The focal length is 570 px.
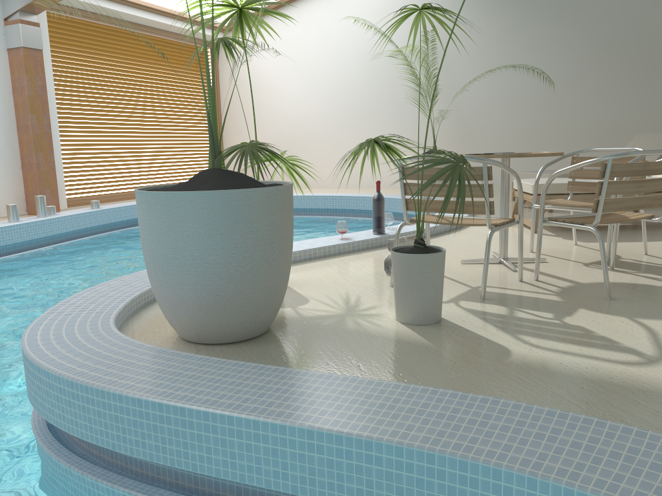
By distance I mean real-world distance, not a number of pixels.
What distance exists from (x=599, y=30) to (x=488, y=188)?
7.57 metres

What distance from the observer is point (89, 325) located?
7.95 feet

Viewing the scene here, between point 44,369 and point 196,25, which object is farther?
point 196,25

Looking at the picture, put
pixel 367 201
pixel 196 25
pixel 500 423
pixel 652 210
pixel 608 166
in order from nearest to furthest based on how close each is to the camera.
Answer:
pixel 500 423
pixel 608 166
pixel 652 210
pixel 367 201
pixel 196 25

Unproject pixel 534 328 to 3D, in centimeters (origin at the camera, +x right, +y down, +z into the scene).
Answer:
(87, 35, 246)

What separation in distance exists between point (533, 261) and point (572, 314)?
4.12ft

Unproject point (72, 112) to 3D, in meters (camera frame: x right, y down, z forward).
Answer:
(-4.07, -2.14, 9.04)

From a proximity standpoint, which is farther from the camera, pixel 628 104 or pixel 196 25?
pixel 196 25

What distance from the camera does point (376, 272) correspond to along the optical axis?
364 centimetres

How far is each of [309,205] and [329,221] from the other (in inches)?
30.5

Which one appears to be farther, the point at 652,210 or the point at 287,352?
the point at 652,210

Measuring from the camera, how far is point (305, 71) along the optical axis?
11.2 meters

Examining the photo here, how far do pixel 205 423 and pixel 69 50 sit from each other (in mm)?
9005

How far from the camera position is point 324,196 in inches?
346

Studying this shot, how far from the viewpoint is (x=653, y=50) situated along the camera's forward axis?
8.67 meters

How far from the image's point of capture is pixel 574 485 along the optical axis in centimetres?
120

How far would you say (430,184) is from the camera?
2.16 meters

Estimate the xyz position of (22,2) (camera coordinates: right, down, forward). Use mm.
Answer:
(-3909, -3121, 7274)

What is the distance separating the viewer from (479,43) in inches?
383

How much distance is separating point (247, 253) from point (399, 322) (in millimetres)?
803

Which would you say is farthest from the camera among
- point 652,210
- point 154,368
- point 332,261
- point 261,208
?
point 652,210

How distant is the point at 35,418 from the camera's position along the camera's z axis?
7.58ft

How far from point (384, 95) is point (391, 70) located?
1.50 ft
